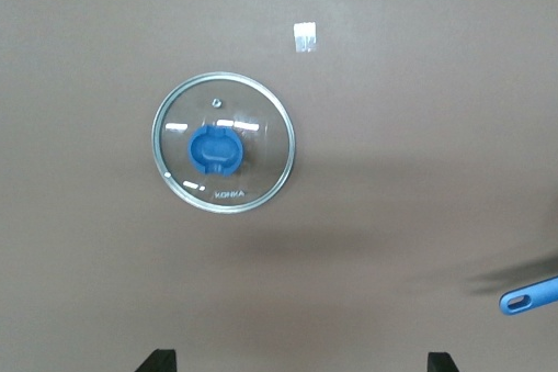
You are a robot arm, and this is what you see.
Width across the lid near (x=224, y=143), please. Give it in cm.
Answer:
approximately 17.2cm
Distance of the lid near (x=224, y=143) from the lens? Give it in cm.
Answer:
approximately 47.3cm
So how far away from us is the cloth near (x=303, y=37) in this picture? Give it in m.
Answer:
approximately 0.497m
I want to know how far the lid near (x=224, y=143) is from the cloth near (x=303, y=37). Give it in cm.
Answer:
approximately 15.5cm
